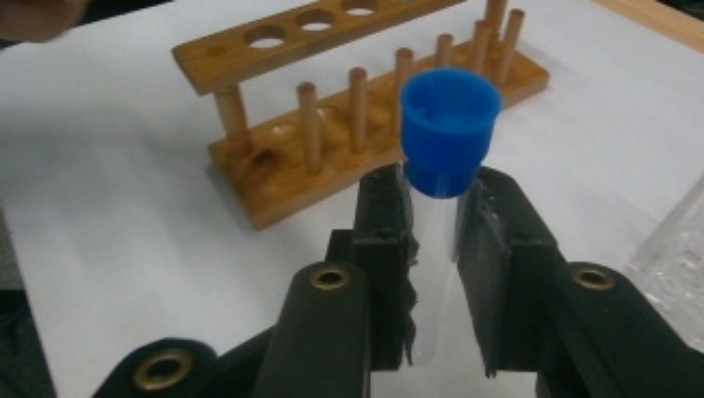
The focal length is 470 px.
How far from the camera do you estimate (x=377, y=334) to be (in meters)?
0.081

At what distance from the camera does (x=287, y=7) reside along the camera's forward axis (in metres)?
0.433

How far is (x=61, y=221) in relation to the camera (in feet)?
0.917

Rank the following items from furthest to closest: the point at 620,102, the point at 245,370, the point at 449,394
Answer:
the point at 620,102
the point at 449,394
the point at 245,370

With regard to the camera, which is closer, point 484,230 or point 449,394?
point 484,230

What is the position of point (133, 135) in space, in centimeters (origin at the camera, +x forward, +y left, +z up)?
(32.6, 14.6, 4.3)

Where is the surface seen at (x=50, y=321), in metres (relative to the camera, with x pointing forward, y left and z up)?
(0.240, 0.145, -0.059)

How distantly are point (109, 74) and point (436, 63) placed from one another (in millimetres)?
255

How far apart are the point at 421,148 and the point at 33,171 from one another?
318 millimetres

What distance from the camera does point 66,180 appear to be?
300mm

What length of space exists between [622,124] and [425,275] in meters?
0.302

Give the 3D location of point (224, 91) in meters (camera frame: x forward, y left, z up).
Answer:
(0.247, 0.066, 0.056)

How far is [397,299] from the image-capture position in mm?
78

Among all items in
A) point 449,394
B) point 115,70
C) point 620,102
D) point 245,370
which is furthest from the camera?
point 115,70

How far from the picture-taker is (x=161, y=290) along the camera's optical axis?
24.8 centimetres

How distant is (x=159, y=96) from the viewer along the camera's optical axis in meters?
0.352

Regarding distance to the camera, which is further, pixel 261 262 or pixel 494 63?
pixel 494 63

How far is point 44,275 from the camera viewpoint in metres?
0.256

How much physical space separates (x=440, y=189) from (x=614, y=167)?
274mm

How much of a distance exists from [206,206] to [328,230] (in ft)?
0.243

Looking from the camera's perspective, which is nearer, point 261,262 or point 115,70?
point 261,262

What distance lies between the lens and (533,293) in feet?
0.245
